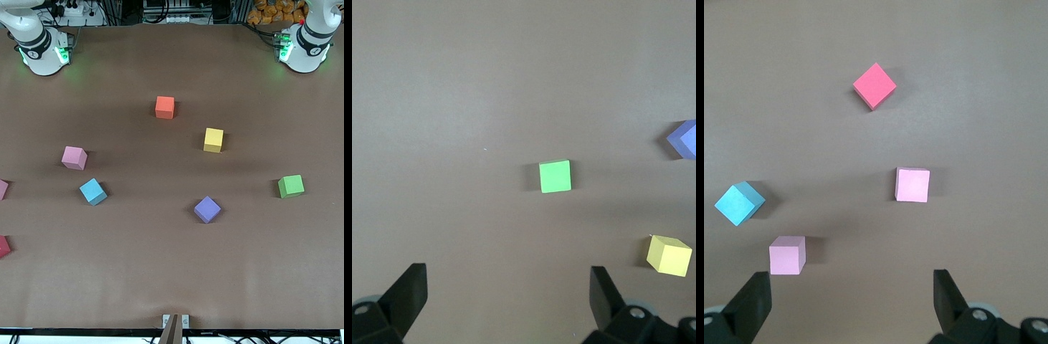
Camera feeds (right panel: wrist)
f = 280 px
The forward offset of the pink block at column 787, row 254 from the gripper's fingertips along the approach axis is 14.9 inches.
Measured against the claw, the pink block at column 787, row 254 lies left.
